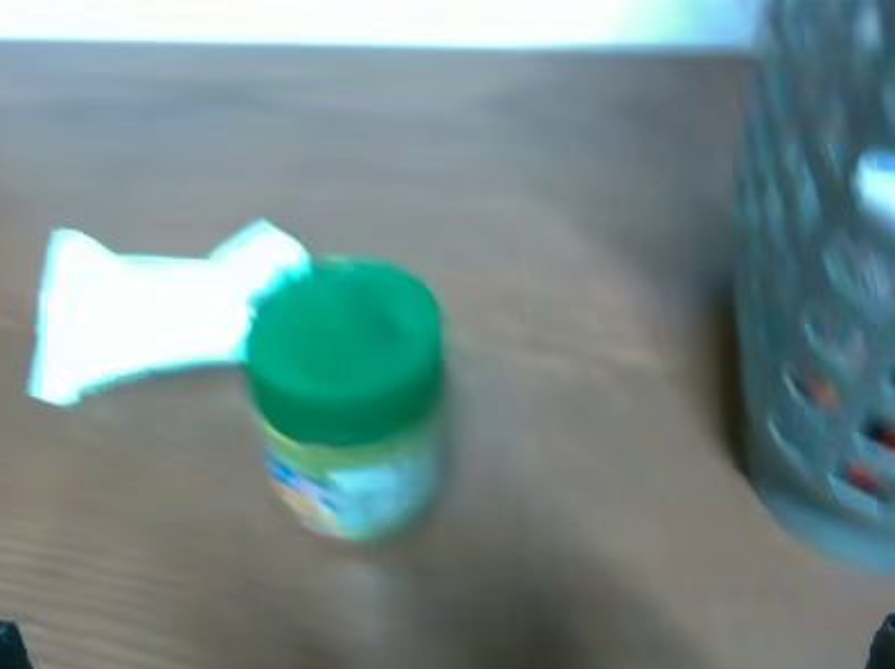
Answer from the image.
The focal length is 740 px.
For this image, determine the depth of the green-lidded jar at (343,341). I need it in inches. approximately 9.2 inches
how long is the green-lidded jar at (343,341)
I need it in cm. approximately 10.1 centimetres
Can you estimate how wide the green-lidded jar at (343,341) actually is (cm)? approximately 6.0 centimetres
